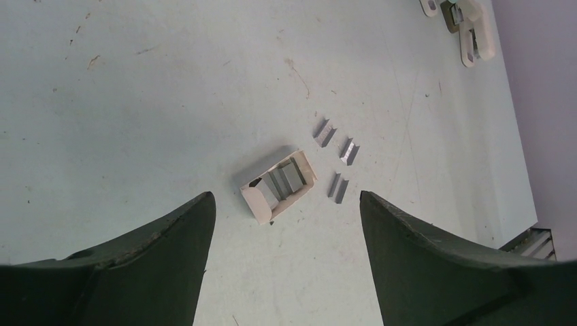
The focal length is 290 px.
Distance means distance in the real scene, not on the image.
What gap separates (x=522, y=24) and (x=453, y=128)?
16.21 inches

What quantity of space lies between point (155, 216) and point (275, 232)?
0.295 ft

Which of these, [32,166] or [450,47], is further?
[450,47]

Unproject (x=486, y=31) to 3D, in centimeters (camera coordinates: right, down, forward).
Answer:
(32.2, -21.7, 47.3)

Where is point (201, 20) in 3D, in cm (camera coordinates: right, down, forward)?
(-6.7, -10.9, 22.0)

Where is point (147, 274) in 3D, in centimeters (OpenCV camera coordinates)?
(-3.9, 3.0, 7.9)

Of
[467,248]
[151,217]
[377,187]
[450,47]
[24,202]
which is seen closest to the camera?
[467,248]

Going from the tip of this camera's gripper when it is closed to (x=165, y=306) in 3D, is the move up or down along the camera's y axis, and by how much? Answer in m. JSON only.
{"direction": "down", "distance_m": 0.027}

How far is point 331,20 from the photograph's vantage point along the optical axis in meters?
0.308

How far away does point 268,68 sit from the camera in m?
0.251

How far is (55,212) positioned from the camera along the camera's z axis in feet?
0.503

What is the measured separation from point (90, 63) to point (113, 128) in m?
0.041

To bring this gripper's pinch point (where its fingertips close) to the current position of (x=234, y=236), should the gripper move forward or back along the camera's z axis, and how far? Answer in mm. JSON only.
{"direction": "forward", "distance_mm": 61}

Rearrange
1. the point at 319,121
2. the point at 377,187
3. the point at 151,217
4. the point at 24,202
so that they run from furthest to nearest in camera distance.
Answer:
the point at 377,187 → the point at 319,121 → the point at 151,217 → the point at 24,202

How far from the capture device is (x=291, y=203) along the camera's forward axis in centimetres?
22.9

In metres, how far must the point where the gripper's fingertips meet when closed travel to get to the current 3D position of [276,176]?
0.085

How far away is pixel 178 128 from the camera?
0.649ft

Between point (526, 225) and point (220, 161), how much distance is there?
638mm

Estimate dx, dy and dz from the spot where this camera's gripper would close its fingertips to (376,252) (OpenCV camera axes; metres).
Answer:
(0.038, 0.019, -0.028)

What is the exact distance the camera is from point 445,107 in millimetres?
436

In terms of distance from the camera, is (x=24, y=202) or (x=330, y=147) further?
(x=330, y=147)

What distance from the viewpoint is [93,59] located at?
17.4cm

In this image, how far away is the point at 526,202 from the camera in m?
0.587

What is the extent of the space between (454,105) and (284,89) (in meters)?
0.327

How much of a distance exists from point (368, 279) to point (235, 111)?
204mm

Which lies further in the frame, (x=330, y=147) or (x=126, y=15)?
(x=330, y=147)

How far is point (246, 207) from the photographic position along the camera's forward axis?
0.220 meters
